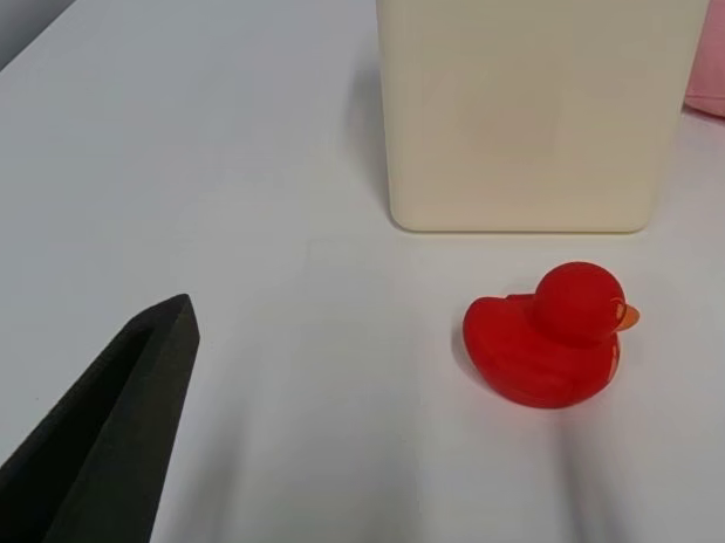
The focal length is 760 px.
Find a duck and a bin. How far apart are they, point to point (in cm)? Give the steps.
Duck: pixel (540, 334), depth ≈ 24.4 cm
Bin: pixel (540, 12), depth ≈ 25.0 cm
Gap across the image ≈ 10.7 cm
Depth gap = 25.0 − 24.4 = 0.6 cm
Distance = √(gap across the image² + depth gap²) = √(10.7² + 0.6²) = 10.7 cm
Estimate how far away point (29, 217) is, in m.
0.338
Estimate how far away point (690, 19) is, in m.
0.253
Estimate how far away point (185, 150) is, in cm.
38.4
